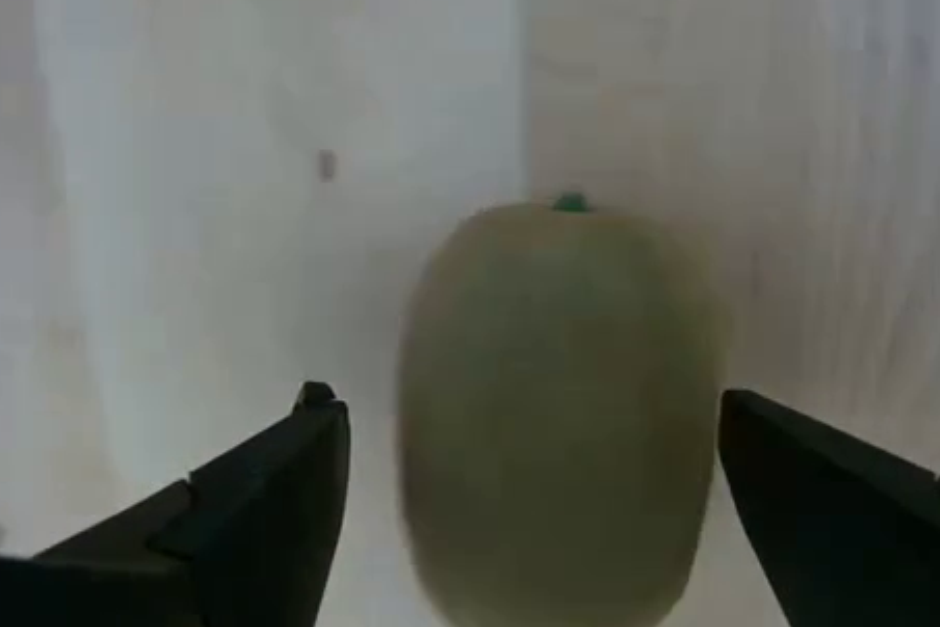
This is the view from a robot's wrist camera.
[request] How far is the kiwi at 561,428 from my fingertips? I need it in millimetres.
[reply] 14 millimetres, roughly.
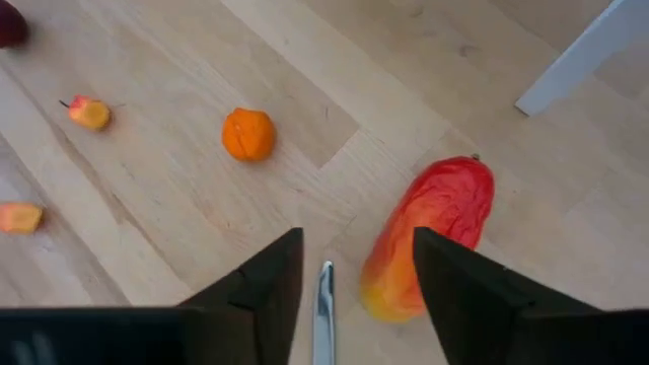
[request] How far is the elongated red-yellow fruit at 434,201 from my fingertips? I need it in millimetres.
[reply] 97 millimetres, roughly.
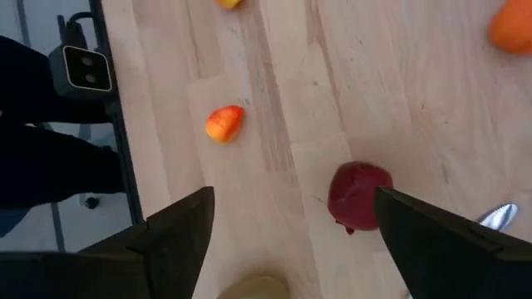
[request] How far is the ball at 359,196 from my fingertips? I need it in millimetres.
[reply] 77 millimetres, roughly.
